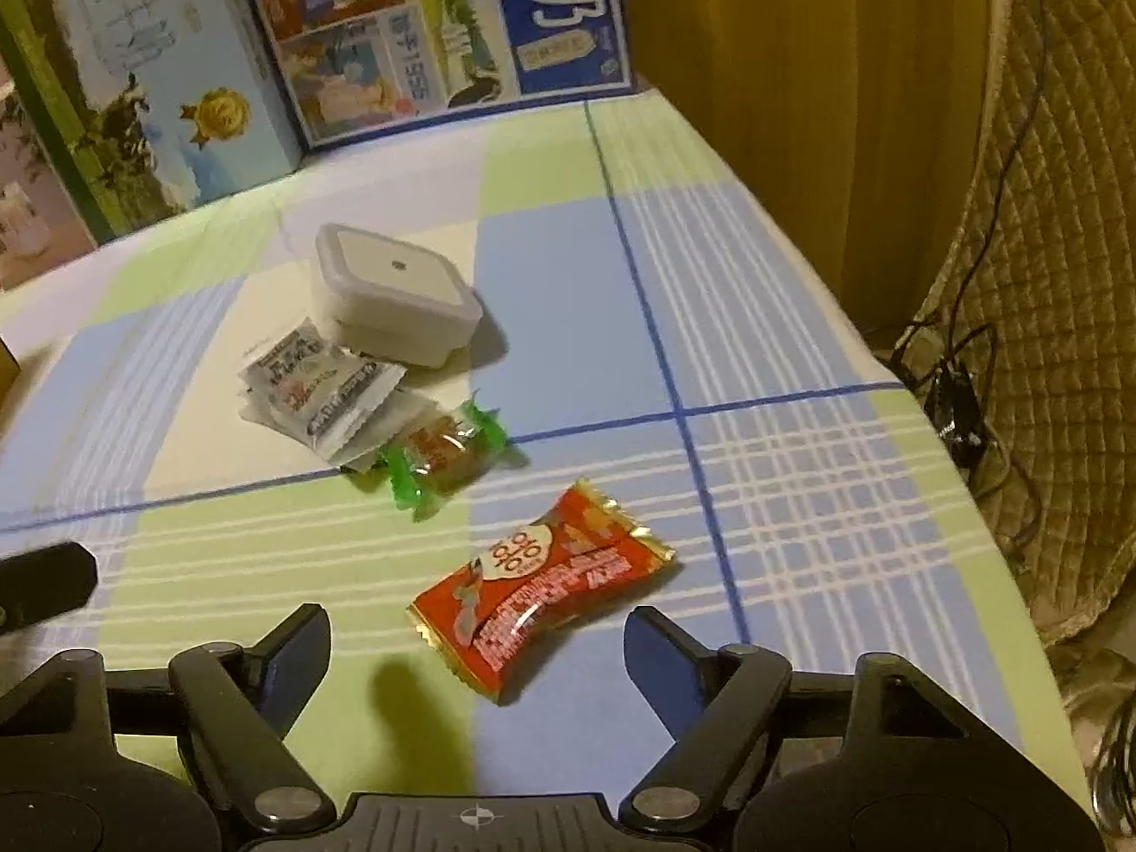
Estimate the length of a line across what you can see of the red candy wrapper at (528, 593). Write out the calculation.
Real size: about 6.7 cm
Edges: (444, 657), (630, 516)
Apparent size = sqrt((630 - 444)^2 + (657 - 516)^2) = 233 px
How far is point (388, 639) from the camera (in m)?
0.187
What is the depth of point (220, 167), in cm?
46.0
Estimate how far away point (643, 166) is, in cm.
35.0
